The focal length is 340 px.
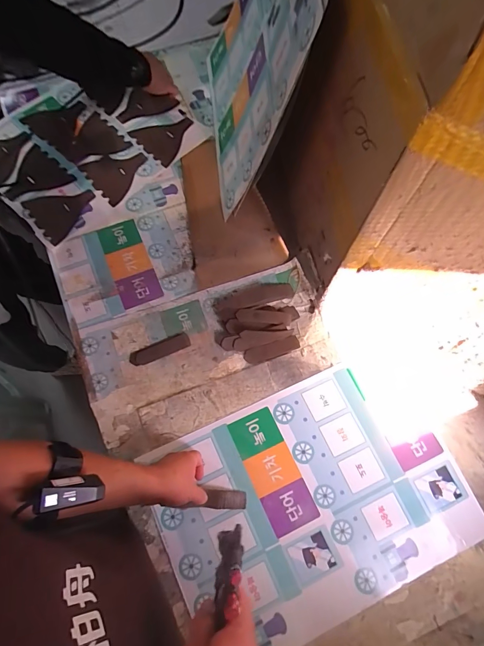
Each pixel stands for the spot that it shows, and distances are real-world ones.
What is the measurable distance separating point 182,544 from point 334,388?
0.385 metres

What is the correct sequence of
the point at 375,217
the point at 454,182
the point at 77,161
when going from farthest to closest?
the point at 77,161
the point at 375,217
the point at 454,182

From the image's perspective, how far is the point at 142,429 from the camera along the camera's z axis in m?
0.611

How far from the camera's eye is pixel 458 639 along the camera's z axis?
479mm

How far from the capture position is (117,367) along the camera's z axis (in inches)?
26.08

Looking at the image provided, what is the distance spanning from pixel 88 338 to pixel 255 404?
0.355 m

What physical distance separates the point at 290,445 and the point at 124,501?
294mm

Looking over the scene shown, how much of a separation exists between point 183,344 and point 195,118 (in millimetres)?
613

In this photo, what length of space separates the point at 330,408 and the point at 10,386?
121.4 centimetres

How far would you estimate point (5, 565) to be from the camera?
0.777 ft

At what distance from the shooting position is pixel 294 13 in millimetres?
588

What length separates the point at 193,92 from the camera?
0.987m

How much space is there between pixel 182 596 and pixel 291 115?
33.80 inches

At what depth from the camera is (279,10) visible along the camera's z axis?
654 millimetres

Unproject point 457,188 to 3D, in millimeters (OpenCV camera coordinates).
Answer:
(232, -138, 385)

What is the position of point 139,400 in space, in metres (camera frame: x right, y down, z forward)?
(-0.193, 0.154, 0.635)

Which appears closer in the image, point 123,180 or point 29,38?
point 29,38

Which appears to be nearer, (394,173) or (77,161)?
(394,173)

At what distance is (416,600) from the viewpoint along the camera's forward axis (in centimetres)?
50.2

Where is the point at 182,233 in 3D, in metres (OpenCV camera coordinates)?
(-0.133, -0.188, 0.799)

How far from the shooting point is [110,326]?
69.6 centimetres

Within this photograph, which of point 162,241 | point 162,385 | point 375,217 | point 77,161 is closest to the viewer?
point 375,217

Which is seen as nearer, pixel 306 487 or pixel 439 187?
pixel 439 187
